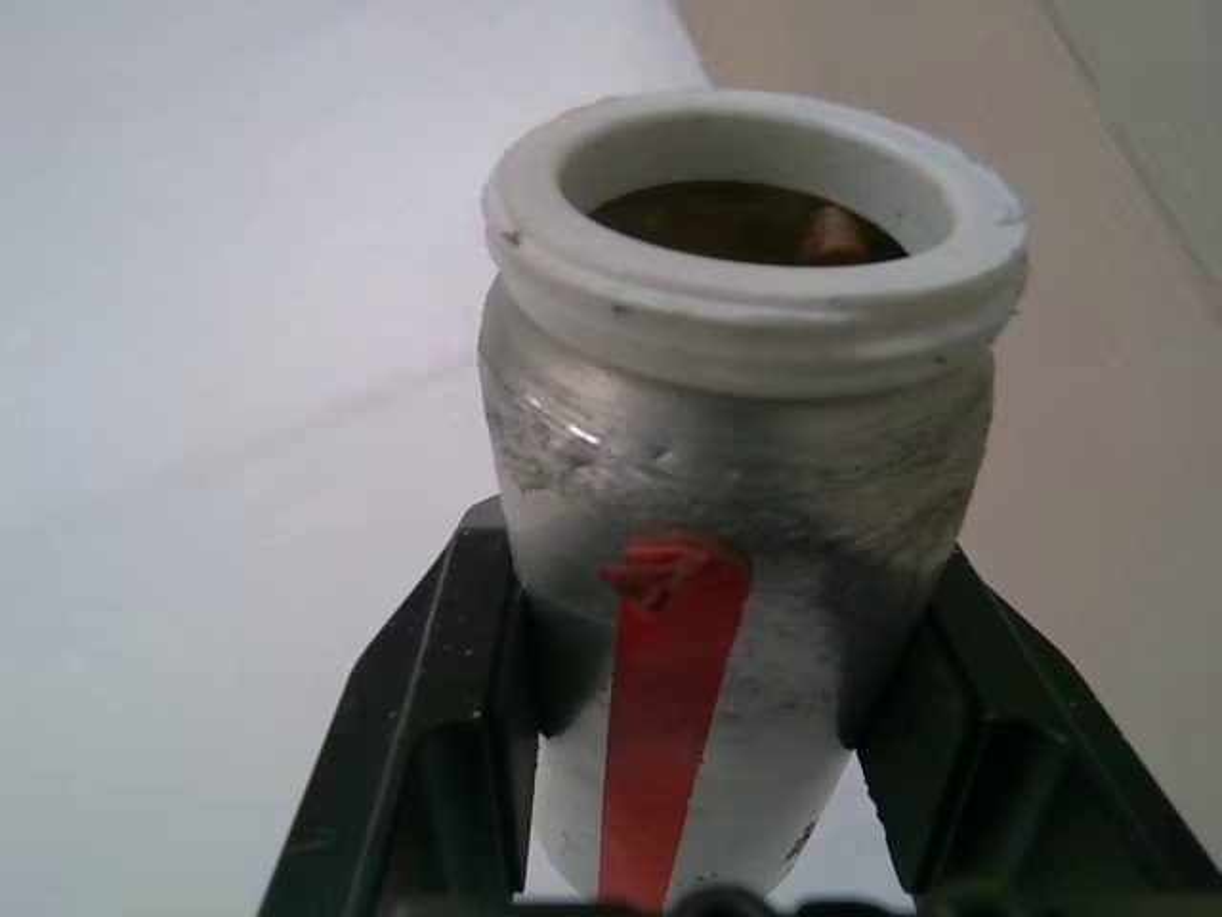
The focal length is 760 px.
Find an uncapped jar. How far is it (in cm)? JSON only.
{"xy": [734, 478], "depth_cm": 5.5}
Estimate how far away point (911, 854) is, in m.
0.072
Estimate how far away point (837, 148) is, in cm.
6.3
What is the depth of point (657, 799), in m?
0.080
